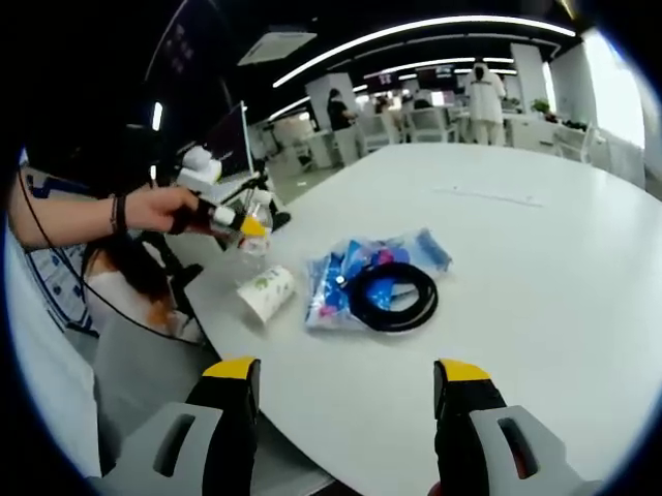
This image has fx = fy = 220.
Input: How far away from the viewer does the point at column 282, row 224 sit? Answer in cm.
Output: 57.9cm
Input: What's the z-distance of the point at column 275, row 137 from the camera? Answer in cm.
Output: 411.4cm
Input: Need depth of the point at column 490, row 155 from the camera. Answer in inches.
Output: 25.2in
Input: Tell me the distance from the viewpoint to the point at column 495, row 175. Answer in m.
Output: 0.492m
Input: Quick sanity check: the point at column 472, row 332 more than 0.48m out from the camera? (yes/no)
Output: no
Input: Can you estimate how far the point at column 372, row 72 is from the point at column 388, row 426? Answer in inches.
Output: 154.6in
